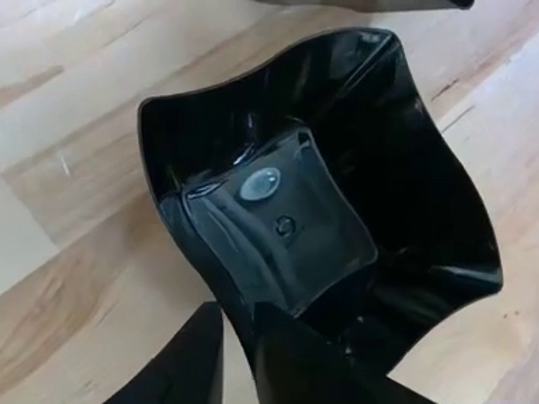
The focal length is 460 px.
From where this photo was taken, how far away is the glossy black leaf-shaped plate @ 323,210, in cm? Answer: It's about 14.4 centimeters away.
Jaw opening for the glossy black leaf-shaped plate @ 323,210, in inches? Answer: Close to 3.1 inches.
